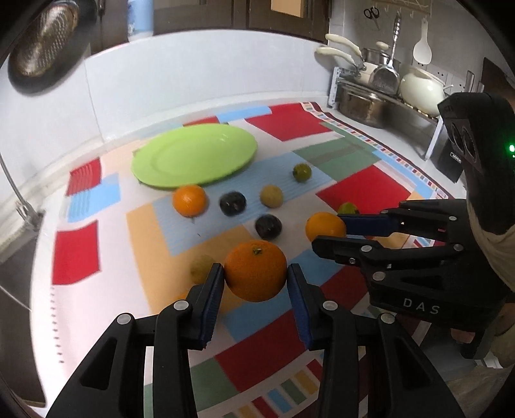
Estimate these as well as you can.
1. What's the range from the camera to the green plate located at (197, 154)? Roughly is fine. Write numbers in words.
thirty-two centimetres
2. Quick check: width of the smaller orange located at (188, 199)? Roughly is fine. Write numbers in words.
four centimetres
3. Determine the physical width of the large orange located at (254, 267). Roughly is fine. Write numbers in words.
three centimetres
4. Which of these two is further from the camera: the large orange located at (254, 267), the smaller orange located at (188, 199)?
the smaller orange
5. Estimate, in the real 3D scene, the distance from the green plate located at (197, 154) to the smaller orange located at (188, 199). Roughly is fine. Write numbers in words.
fifteen centimetres
